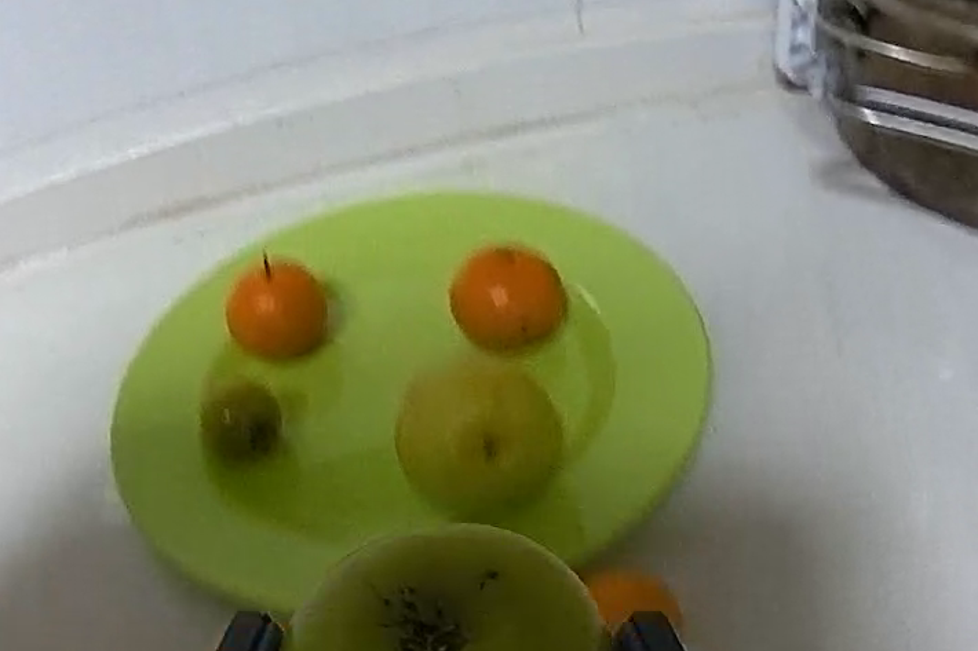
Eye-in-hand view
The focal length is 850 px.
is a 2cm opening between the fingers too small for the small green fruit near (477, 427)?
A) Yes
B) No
A) Yes
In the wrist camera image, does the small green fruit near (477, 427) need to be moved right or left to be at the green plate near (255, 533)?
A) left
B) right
A) left
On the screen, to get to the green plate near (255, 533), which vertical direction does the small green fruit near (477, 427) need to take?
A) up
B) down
B) down
